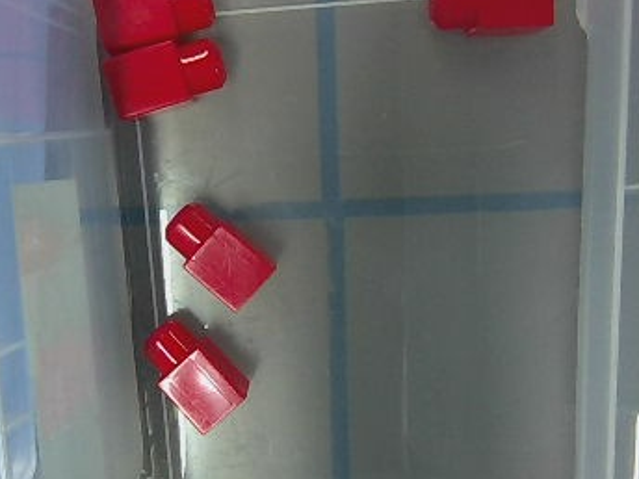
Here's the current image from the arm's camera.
**What depth would a depth sensor at the camera report for pixel <443, 221>? Give it in mm.**
471 millimeters

**How far back from the lens is pixel <283, 142>? Give it in mm.**
461 millimeters

**Would pixel <26, 71> be farther from the viewpoint than pixel <153, 359>? Return a boolean.**
false

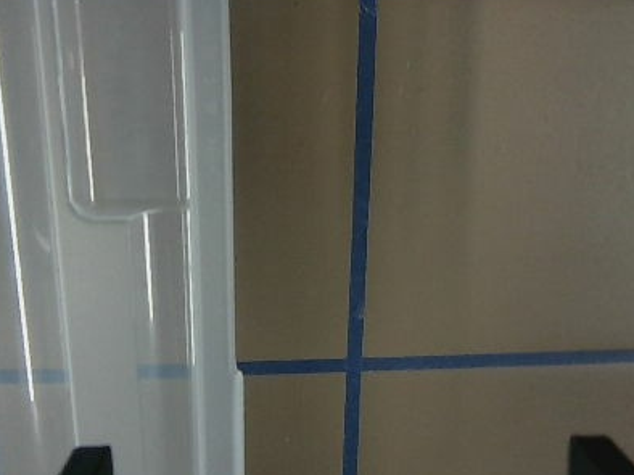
**What depth would a depth sensor at the camera report for pixel <275, 63>? Give it in mm.**
414 millimeters

**How far back from the lens is pixel <602, 400>? Give it in mm.**
520 millimeters

**Would pixel <226, 403> be farther from the viewpoint than pixel <269, 445>? Return a boolean.**
false

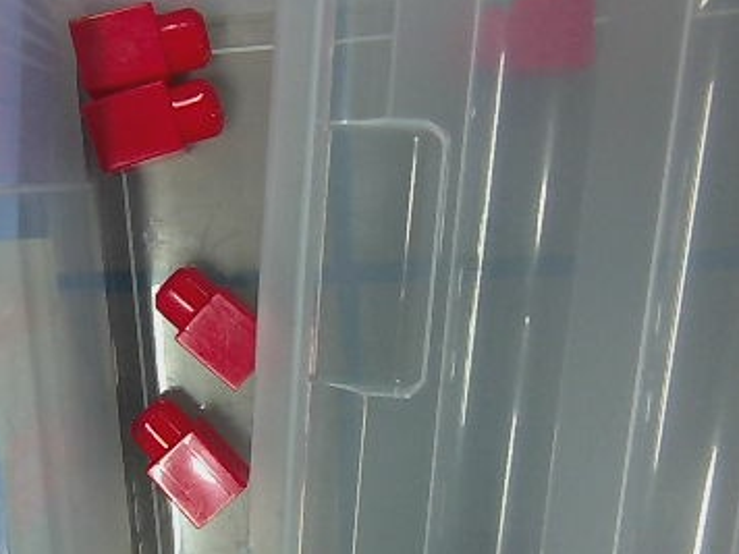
**What depth would a depth sensor at the camera report for pixel <196, 181>? Give it in mm.**
451 millimeters

**How far back from the lens is pixel <227, 490>? Give it in mm.**
429 millimeters

